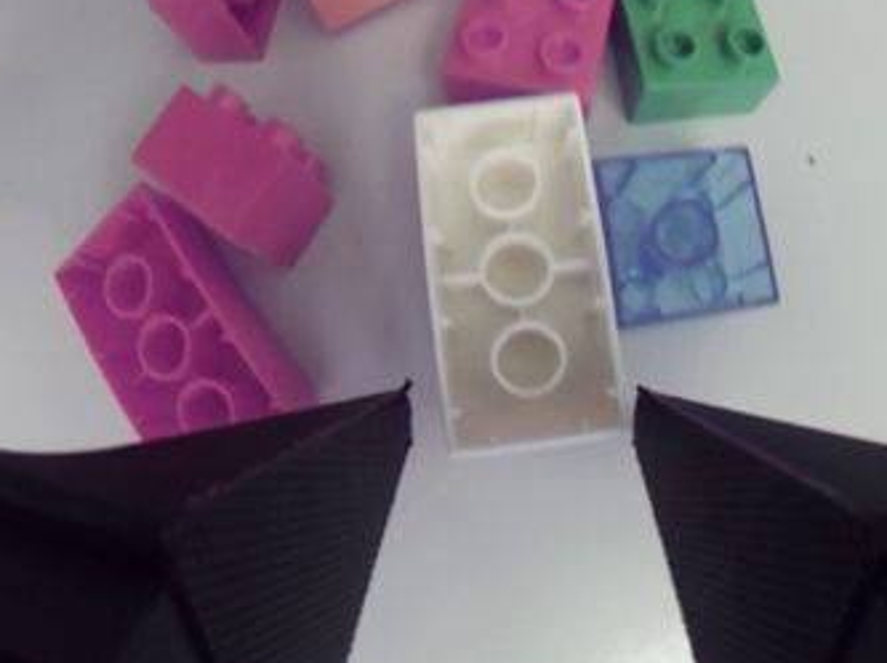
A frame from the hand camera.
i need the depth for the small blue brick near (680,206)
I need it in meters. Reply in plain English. The camera is 0.110 m from the small blue brick near (680,206).
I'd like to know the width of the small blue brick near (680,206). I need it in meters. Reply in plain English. It's about 0.030 m across.
